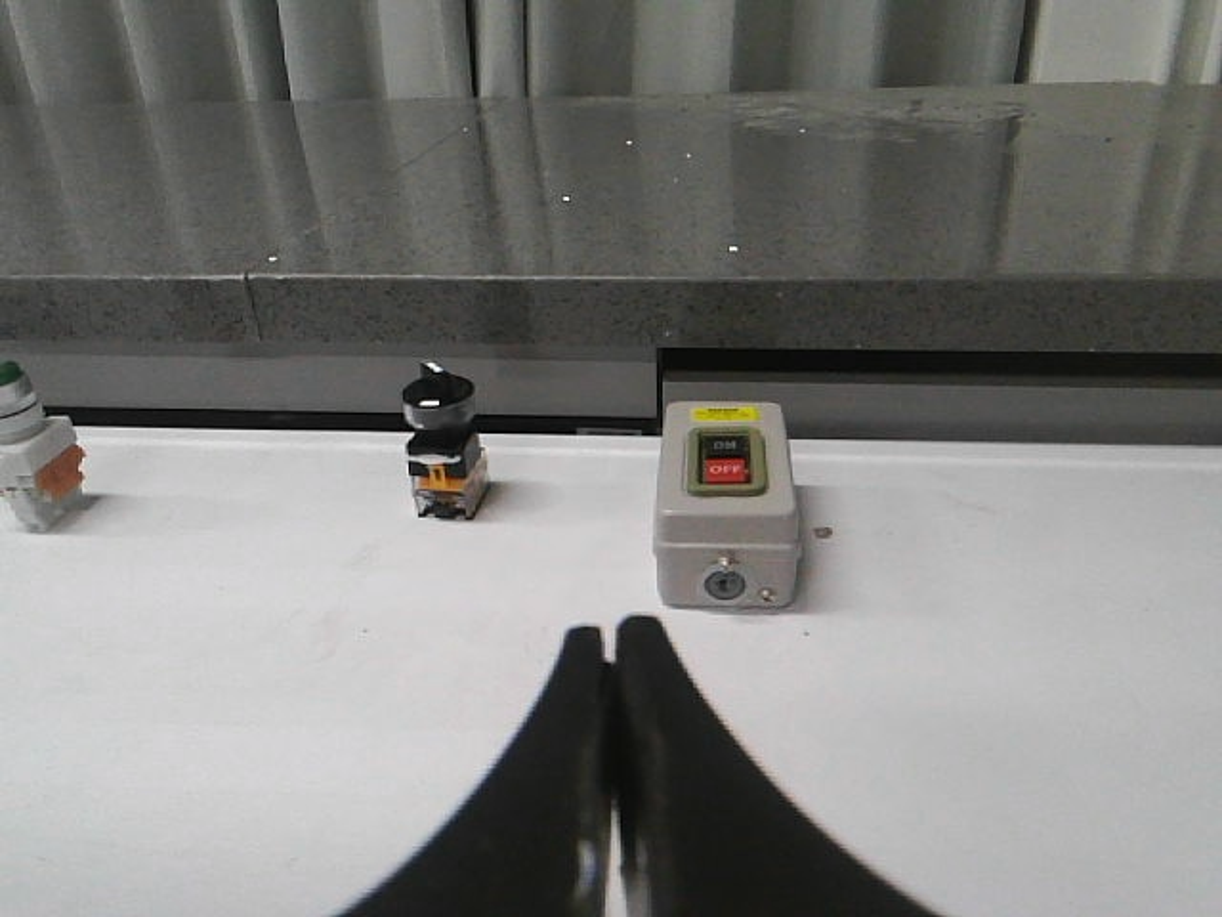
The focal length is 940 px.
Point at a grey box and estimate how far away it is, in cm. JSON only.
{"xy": [726, 501], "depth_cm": 38.1}
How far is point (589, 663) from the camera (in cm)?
9.9
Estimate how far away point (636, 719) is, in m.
0.09
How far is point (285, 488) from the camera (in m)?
0.50
